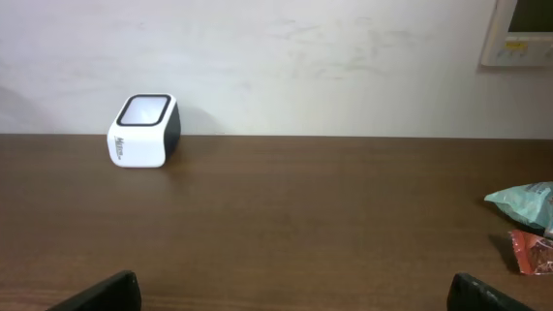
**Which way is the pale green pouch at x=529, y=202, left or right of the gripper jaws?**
Right.

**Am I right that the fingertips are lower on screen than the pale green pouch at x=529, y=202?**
Yes.

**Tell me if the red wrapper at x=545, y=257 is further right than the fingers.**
Yes.

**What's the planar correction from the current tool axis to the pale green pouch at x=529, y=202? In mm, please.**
285 millimetres to the right, 117 millimetres down.

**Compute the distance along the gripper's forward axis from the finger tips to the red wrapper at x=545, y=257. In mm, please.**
Approximately 180 millimetres.

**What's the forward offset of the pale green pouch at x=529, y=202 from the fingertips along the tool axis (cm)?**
Approximately 26.0 centimetres.

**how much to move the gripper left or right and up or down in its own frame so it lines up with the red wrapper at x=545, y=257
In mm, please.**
254 millimetres to the right, 136 millimetres down.

